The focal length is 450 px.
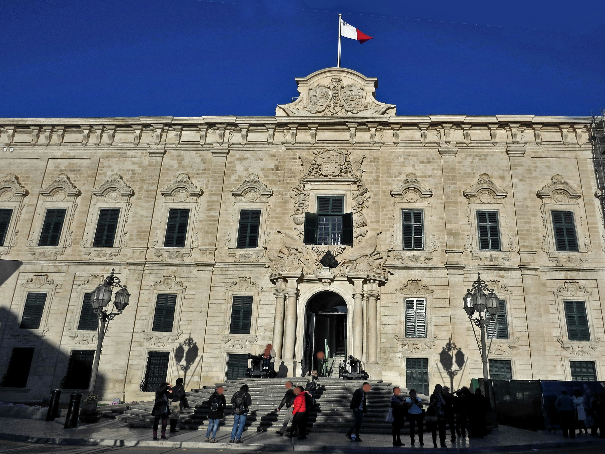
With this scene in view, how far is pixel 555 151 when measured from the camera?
22445mm

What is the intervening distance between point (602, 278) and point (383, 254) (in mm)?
9772

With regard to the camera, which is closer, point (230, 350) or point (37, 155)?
point (230, 350)

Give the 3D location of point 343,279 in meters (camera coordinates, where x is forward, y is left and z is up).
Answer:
(20.61, -1.85, -2.40)

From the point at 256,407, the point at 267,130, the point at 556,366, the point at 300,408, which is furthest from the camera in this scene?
the point at 267,130

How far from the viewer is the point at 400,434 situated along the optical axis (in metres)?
13.8

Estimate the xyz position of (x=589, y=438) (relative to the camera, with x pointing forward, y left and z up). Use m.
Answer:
(12.95, -8.24, -6.08)

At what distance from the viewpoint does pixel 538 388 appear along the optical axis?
46.1 feet

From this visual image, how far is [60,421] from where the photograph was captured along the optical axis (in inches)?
596

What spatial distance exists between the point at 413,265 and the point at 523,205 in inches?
241

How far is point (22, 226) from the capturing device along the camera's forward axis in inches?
921

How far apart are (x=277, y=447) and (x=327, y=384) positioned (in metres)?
6.09

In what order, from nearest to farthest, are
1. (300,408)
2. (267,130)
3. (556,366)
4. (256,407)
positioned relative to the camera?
(300,408)
(256,407)
(556,366)
(267,130)

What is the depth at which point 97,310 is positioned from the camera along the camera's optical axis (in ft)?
52.1

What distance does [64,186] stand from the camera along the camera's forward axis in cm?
2387

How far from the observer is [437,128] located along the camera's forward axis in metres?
23.2

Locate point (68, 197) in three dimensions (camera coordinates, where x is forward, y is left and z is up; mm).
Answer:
(23803, 12184, 1544)

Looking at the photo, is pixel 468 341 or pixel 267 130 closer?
pixel 468 341

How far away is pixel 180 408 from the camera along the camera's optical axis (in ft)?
42.5

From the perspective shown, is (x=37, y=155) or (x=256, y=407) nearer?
(x=256, y=407)

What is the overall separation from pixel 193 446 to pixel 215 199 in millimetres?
13656

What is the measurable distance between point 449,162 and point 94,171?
18.5 metres

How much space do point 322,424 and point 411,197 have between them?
39.6 ft
